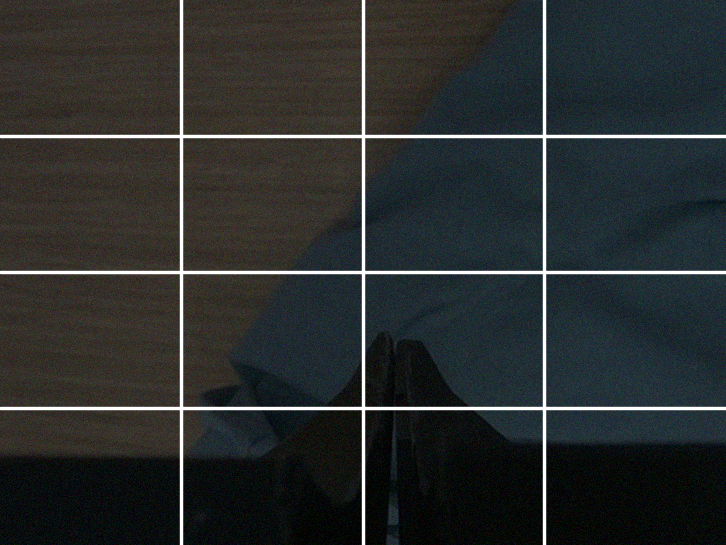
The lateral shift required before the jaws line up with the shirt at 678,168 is 11 cm to the right.
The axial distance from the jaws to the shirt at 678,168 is 12 cm.
